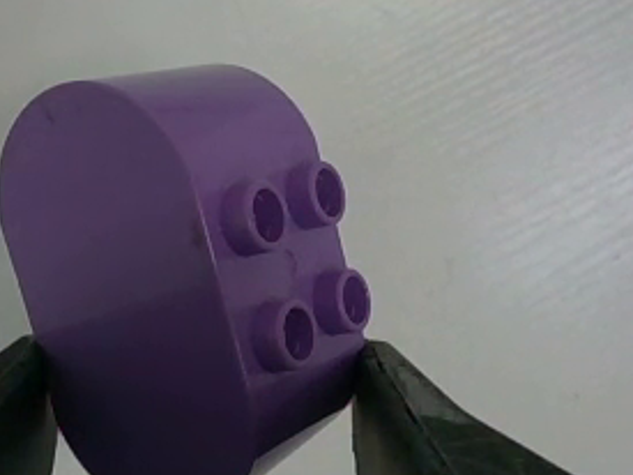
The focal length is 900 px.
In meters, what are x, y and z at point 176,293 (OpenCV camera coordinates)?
(-0.019, 0.007, 0.117)

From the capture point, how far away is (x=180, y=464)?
4.90 inches

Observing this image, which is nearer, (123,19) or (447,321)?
(123,19)

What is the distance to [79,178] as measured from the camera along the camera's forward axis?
0.121m

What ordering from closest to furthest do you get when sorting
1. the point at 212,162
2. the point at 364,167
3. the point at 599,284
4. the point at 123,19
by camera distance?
the point at 212,162 → the point at 123,19 → the point at 364,167 → the point at 599,284

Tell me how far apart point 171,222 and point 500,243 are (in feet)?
0.637

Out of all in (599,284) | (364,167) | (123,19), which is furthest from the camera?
(599,284)

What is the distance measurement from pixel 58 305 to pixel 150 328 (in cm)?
1.8

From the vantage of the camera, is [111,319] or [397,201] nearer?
[111,319]

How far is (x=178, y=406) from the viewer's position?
0.400ft

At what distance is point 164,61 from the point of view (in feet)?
0.853

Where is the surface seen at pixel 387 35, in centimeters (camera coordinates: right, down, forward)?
(2.0, -5.9, 26.8)

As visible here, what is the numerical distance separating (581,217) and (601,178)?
0.045 feet

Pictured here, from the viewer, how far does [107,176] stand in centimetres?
11.8

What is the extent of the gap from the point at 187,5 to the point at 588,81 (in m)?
0.123

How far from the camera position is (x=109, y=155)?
0.385ft

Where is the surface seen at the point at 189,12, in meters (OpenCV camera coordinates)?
(-0.037, -0.064, 0.257)

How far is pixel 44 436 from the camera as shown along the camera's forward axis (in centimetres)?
13.5

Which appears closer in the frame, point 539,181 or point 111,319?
point 111,319

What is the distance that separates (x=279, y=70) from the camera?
266 mm

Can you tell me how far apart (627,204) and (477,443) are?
21.6 cm

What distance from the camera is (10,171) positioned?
0.128 meters

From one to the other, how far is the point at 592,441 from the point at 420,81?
142mm
